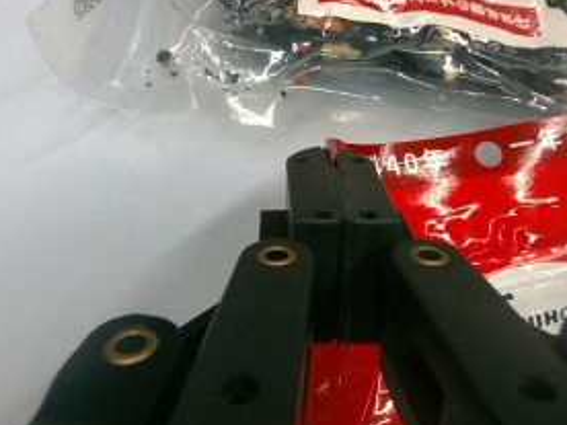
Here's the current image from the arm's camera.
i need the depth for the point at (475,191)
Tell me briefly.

From the lens, the point at (475,191) is about 11.2 centimetres away.

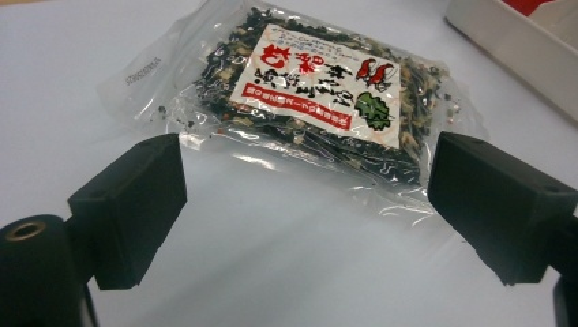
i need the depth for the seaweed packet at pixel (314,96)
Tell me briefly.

From the lens, the seaweed packet at pixel (314,96) is about 21.4 centimetres away.

